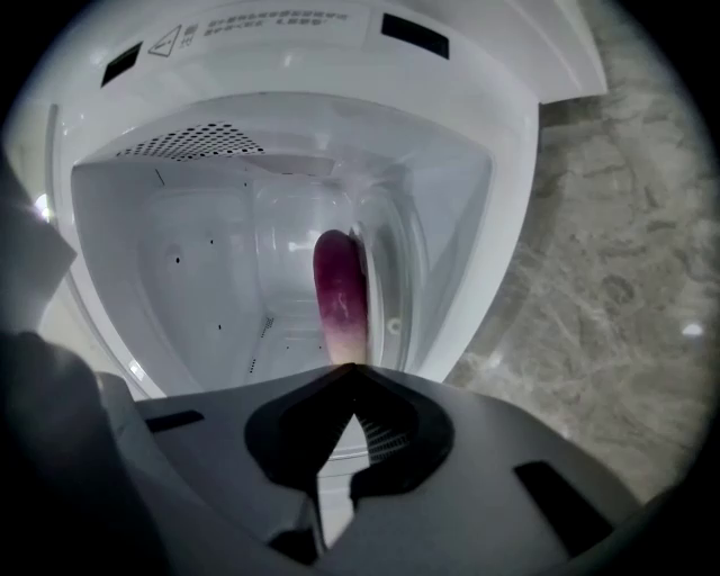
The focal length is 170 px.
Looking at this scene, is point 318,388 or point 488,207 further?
point 318,388

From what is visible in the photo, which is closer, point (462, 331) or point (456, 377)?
point (462, 331)

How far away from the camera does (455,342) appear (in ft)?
0.268

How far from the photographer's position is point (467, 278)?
0.064 metres

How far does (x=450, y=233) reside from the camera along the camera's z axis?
0.068 metres

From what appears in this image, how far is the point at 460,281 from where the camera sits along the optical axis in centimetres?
6.5

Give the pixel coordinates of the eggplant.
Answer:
(339, 298)

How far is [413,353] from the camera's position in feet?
0.314

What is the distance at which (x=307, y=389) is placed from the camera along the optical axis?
0.071 m

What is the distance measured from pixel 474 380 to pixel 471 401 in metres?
0.052

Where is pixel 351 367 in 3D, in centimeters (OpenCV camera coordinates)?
(-0.5, 4.9, 9.6)

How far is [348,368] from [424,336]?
4.8cm

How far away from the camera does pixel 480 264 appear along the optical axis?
2.40 inches

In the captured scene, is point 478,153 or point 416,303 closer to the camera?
point 478,153

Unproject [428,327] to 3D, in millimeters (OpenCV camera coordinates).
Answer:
(36, 22, 84)

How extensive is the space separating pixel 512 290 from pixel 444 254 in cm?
5.0

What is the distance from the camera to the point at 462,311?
72mm

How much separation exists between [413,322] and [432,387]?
1.47 inches
